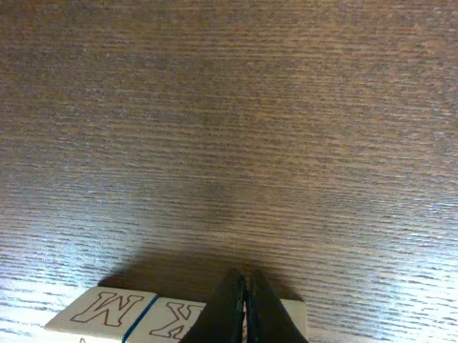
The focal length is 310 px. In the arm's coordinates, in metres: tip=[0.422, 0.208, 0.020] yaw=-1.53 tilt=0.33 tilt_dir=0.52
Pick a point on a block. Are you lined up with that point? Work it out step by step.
Block: pixel (96, 319)
Where the gripper would land: (254, 249)
Error right in the picture ~ -0.055 m
Error up in the picture ~ -0.021 m
Picture right, in the arm's axes = (cos(yaw), sin(yaw)) = (cos(-1.53), sin(-1.53)) = (0.041, -0.999)
Picture up, in the arm's axes = (-sin(yaw), cos(yaw)) = (0.999, 0.041)
Move = error right * picture right + error up * picture up = -0.055 * (0.041, -0.999) + (-0.021) * (0.999, 0.041) = (-0.023, 0.054) m
Goal = tip + move = (0.422, 0.208) + (-0.023, 0.054) = (0.399, 0.262) m
Distance to move = sqrt((-0.023)**2 + 0.054**2) = 0.059 m
Lined up (within 0.02 m)? 0.059 >= 0.02, so no
